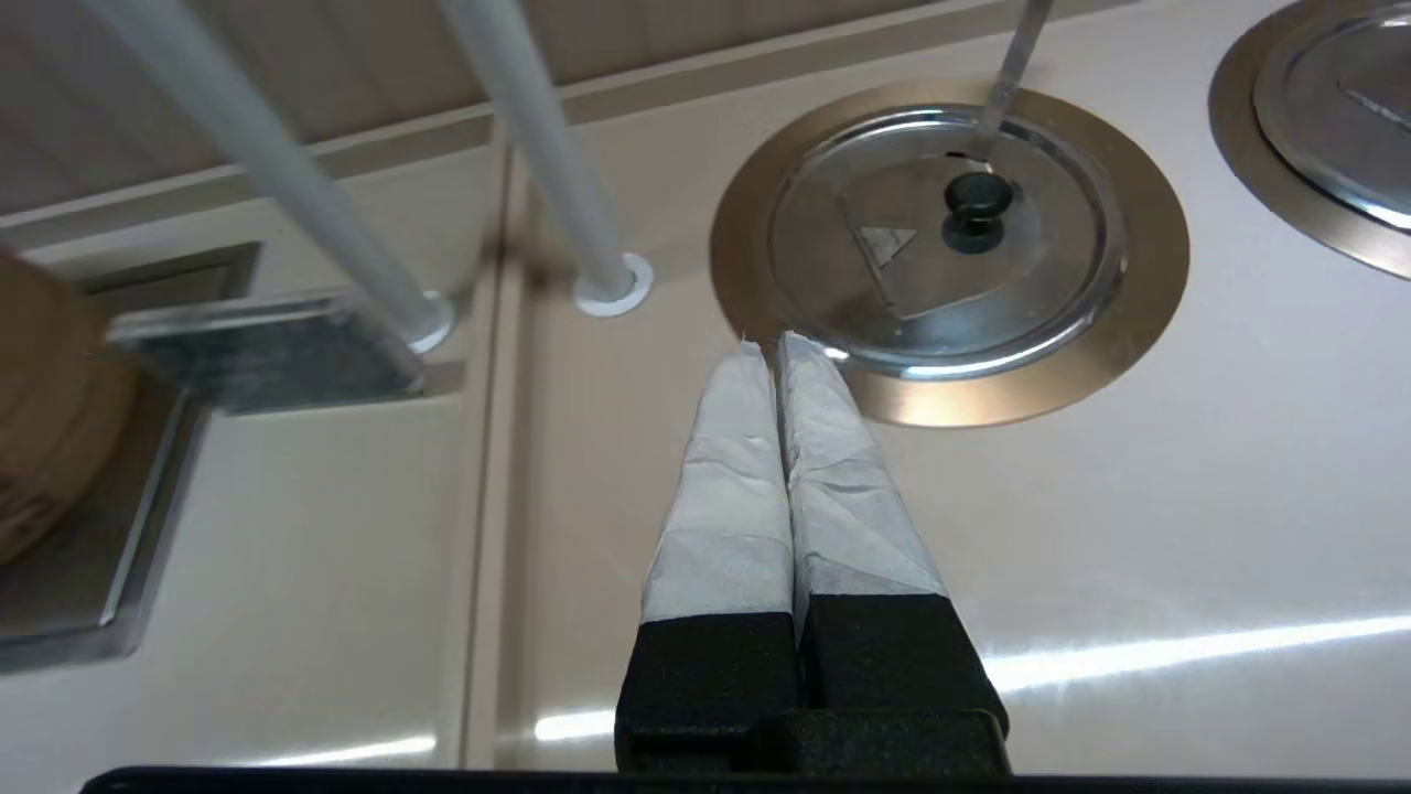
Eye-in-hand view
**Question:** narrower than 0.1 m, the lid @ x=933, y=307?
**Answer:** No

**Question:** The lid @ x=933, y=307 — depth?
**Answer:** 44.7 cm

